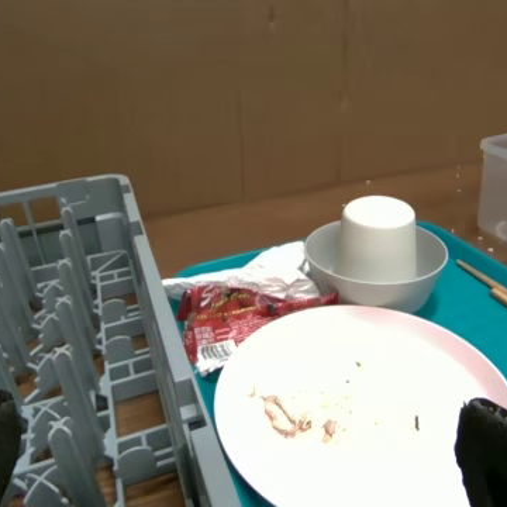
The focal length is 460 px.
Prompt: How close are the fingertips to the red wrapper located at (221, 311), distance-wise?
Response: 26.2 centimetres.

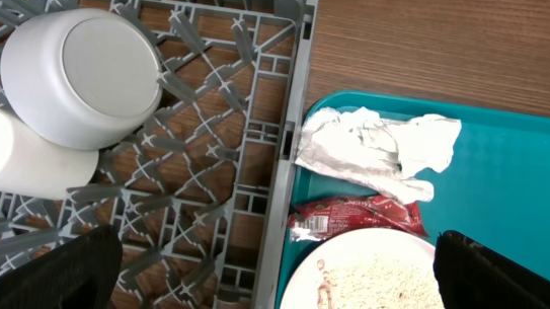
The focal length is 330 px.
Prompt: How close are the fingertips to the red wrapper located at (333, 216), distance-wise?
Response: 23.3 centimetres.

